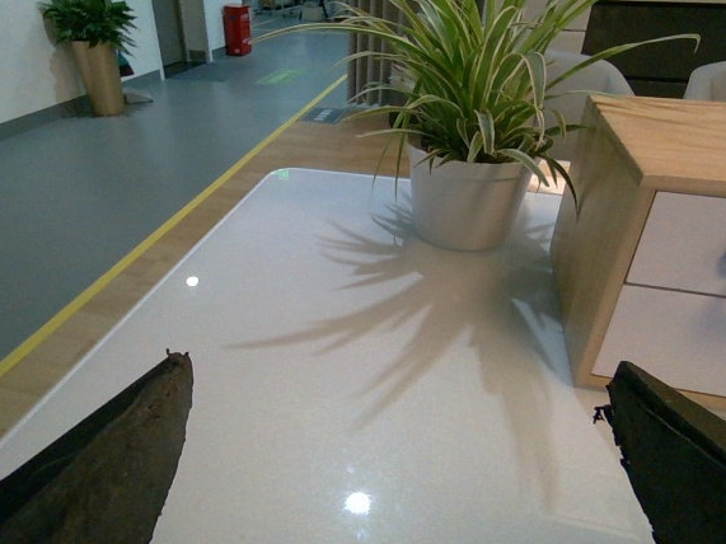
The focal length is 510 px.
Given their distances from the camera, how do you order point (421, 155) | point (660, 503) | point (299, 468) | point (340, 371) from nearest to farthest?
point (660, 503)
point (299, 468)
point (340, 371)
point (421, 155)

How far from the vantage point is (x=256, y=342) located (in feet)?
1.72

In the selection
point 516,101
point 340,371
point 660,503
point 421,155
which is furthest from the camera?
point 421,155

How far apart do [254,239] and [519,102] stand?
1.252ft

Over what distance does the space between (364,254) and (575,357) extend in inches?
11.72

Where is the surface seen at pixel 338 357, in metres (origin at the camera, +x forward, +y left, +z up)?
(0.508, 0.024, -0.086)

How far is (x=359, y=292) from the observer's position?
605mm

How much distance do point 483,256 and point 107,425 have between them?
2.110ft

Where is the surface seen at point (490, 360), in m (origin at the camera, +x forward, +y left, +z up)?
(0.512, -0.127, -0.088)

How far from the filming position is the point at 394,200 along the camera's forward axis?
82.4 centimetres

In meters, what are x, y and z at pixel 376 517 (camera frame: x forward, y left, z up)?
(0.365, -0.010, -0.177)

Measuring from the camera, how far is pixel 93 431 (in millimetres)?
74

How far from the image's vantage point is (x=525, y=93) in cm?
57.4

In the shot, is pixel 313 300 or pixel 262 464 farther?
pixel 313 300

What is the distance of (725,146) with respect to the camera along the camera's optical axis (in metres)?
0.42

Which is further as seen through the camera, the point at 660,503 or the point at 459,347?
the point at 459,347

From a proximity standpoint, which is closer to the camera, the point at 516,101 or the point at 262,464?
the point at 262,464

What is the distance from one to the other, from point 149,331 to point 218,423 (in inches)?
6.23

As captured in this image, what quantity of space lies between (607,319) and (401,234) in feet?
1.14

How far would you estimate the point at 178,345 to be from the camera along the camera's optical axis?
1.693 feet

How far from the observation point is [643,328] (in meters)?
0.42

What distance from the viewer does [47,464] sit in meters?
0.07

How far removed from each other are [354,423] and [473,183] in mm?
327
